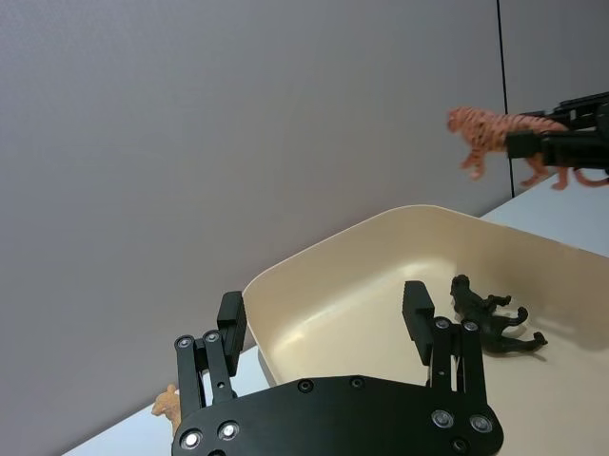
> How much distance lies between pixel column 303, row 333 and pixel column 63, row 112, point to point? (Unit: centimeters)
29.3 cm.
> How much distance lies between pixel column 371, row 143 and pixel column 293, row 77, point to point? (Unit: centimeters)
12.0 cm.
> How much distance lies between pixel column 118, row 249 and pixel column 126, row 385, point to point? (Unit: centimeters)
13.4 cm.
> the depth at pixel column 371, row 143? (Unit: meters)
0.431 m.
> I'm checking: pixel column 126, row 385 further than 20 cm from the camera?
Yes.
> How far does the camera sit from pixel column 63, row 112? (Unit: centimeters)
28.9 cm.
